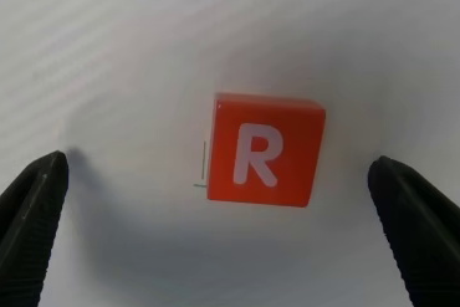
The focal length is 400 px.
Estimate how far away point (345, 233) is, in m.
0.14
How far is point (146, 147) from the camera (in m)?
0.13
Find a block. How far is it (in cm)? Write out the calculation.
Location: (267, 134)
Endpoints: (262, 202), (271, 97)
Apparent size = √((271 - 262)² + (202 - 97)²) = 105 px
Real size ≈ 3.0 cm
Distance = focal length × real size / apparent size = 400 × 3.0 / 105 = 11.4 cm
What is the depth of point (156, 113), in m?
0.12
